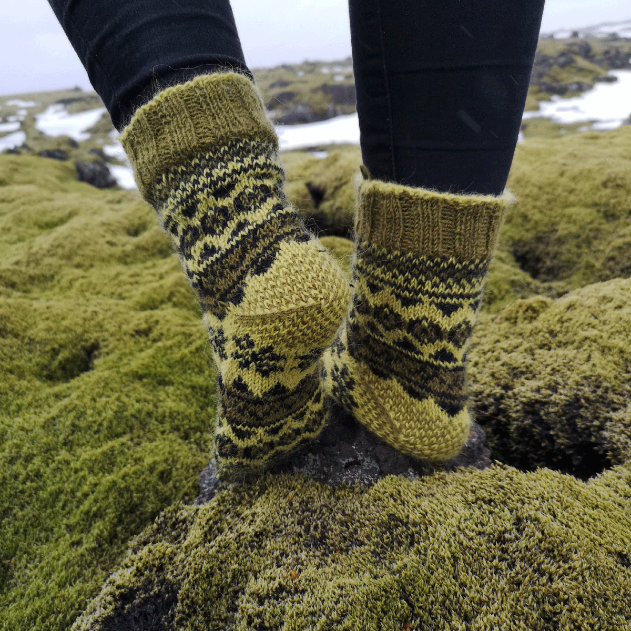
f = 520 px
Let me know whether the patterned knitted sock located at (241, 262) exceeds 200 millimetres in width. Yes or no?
No
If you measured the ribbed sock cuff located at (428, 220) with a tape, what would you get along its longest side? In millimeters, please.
Roughly 109 millimetres
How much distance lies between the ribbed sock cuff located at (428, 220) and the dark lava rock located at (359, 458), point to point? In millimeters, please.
Roughly 225 millimetres
